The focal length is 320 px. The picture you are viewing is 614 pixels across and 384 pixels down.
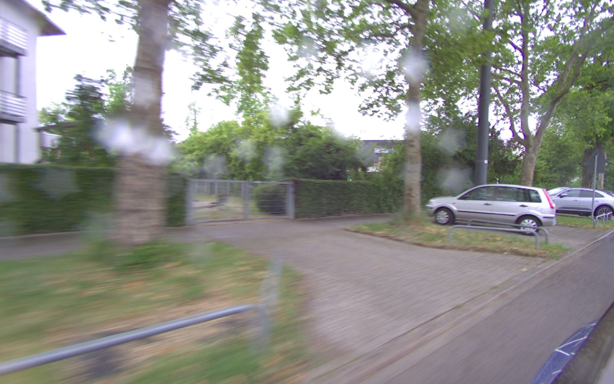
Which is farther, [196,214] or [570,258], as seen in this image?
[196,214]

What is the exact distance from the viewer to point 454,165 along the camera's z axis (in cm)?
1924

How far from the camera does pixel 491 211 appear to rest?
1072 cm

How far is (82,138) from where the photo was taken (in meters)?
8.29

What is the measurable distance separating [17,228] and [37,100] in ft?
42.0

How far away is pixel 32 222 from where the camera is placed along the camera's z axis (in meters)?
6.80

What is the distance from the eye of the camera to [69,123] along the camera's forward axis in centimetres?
900

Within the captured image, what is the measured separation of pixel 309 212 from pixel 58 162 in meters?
7.56

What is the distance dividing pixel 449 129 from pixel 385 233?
11.5 metres

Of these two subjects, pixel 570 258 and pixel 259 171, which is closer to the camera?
pixel 570 258

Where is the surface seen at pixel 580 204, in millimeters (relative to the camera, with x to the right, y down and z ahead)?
(14735, 632, 17636)

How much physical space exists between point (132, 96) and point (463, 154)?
18423 millimetres

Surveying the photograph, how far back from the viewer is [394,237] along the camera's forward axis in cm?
834

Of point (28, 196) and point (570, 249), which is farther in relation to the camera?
point (570, 249)

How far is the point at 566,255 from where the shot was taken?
7.33 m

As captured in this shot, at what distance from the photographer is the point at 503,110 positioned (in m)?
24.1

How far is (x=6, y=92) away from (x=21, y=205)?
1200 centimetres

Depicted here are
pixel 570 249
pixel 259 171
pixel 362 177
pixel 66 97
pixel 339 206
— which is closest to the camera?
pixel 570 249

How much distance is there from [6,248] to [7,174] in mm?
1732

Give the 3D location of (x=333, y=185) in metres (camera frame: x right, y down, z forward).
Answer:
(1.01, -0.23, 12.52)

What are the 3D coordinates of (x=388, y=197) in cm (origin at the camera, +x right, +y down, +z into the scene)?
(372, 22, 1494)

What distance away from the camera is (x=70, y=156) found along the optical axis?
8.19 metres

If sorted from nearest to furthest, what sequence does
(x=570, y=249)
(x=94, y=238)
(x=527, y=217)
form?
(x=94, y=238) → (x=570, y=249) → (x=527, y=217)
